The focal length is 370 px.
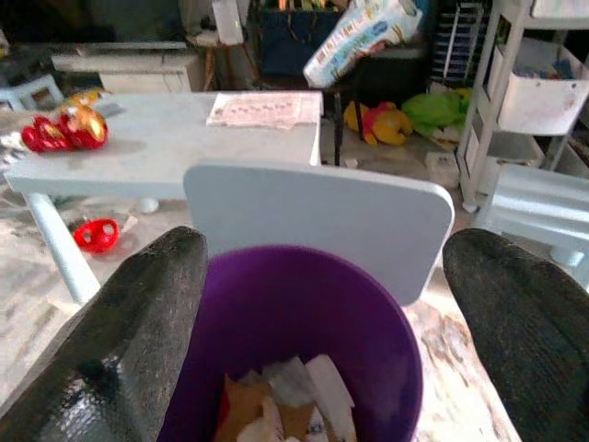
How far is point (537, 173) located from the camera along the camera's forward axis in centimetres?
110.9

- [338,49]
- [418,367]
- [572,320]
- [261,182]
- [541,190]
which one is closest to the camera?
[572,320]

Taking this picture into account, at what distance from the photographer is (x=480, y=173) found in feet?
4.381

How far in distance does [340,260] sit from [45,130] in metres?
0.856

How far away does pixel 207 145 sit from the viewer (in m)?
0.947

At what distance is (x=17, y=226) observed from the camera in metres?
1.486

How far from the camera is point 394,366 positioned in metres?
0.396

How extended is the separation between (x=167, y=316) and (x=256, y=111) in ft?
3.499

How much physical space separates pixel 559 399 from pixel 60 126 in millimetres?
1083

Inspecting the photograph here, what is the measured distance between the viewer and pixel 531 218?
959 millimetres

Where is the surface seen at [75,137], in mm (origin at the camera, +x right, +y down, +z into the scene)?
(-532, -195, 918)

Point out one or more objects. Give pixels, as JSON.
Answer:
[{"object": "purple rubbish bin", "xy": [367, 322]}]

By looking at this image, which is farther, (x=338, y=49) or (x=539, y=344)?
(x=338, y=49)

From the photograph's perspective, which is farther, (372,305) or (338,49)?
(338,49)

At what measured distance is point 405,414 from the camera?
33.8 centimetres

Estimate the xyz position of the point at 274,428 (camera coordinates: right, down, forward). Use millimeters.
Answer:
(-24, 294, 518)

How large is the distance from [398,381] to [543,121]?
3.504 feet

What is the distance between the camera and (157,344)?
68 millimetres
